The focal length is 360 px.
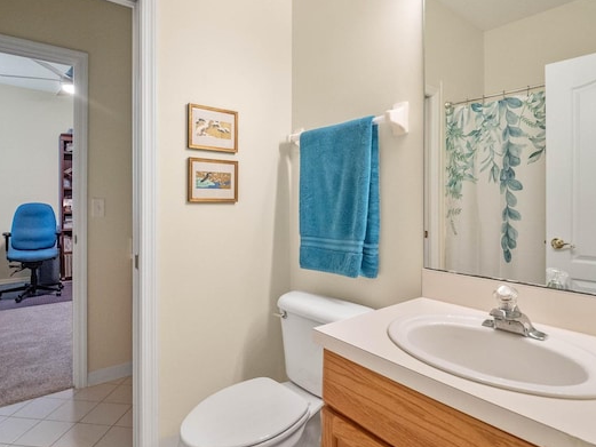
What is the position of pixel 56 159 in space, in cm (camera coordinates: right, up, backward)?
(-342, 91, -501)

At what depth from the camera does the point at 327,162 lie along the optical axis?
1573mm

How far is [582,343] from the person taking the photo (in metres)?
0.92

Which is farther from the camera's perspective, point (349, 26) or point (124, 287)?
point (124, 287)

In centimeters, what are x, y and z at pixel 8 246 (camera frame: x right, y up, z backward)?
(-366, -29, -449)

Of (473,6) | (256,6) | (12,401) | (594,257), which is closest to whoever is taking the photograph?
(594,257)

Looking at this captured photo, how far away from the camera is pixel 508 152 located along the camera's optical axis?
1130 mm

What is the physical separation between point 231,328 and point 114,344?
3.91 feet

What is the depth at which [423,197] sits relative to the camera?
1.33 metres

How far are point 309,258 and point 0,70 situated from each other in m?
4.56

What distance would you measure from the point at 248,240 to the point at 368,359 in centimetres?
103

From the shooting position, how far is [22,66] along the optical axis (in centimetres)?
385

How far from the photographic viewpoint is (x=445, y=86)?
126 centimetres

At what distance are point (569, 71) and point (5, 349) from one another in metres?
3.73

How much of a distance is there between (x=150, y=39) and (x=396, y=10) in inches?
38.3

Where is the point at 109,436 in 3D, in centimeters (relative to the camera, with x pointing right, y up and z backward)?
(-95, -106, -182)

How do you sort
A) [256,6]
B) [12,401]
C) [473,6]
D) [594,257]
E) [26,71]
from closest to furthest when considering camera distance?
[594,257] → [473,6] → [256,6] → [12,401] → [26,71]

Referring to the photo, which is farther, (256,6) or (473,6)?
(256,6)

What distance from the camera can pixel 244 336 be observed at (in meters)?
1.79

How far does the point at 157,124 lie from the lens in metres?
1.44

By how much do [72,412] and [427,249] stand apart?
6.87ft

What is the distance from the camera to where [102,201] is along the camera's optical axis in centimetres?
234

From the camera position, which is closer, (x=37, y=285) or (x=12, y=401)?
(x=12, y=401)
